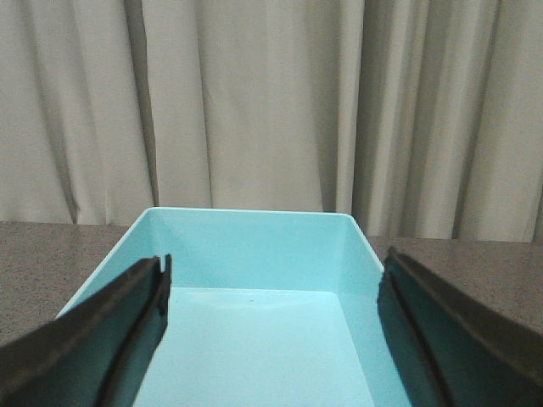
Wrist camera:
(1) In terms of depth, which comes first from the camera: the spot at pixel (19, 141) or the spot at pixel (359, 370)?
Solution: The spot at pixel (359, 370)
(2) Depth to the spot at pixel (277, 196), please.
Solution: About 69.1cm
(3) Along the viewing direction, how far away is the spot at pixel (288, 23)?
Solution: About 60.6cm
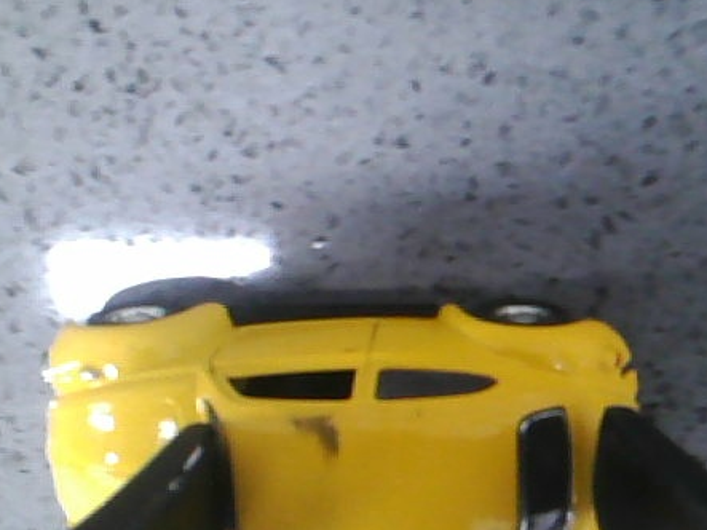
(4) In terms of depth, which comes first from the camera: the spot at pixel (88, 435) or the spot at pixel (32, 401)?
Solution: The spot at pixel (88, 435)
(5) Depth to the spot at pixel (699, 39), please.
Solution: About 13.2cm
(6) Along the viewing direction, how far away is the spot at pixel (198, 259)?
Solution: About 14.8cm
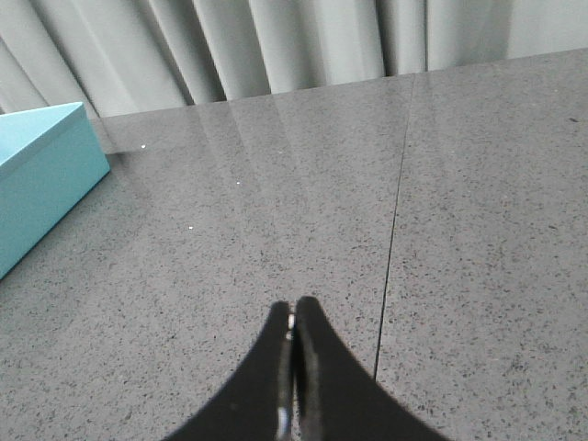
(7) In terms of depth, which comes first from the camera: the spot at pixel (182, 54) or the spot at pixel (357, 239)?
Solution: The spot at pixel (357, 239)
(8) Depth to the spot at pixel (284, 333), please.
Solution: About 9.3cm
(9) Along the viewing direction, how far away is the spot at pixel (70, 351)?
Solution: About 38.0cm
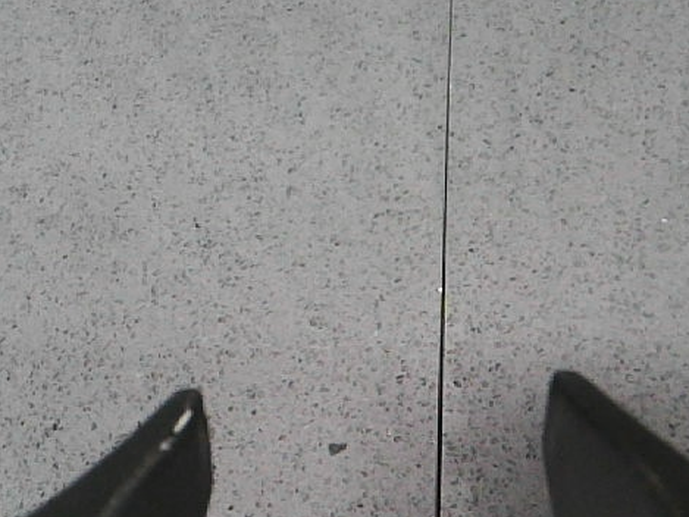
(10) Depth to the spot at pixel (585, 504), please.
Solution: About 9.7cm
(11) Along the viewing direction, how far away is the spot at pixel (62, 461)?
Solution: About 31.1cm
